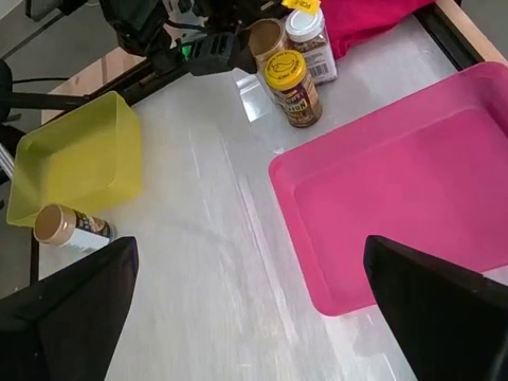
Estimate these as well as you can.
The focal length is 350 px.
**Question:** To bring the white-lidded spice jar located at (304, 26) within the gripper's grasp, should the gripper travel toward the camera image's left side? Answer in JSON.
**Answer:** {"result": "no"}

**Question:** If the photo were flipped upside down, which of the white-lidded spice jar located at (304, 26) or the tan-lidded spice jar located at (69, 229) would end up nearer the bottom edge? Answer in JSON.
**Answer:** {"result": "the white-lidded spice jar"}

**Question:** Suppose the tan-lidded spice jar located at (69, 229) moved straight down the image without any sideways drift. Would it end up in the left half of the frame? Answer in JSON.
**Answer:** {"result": "yes"}

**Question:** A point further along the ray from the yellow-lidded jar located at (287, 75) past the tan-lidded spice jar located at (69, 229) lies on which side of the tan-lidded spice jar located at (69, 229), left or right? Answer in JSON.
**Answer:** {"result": "left"}

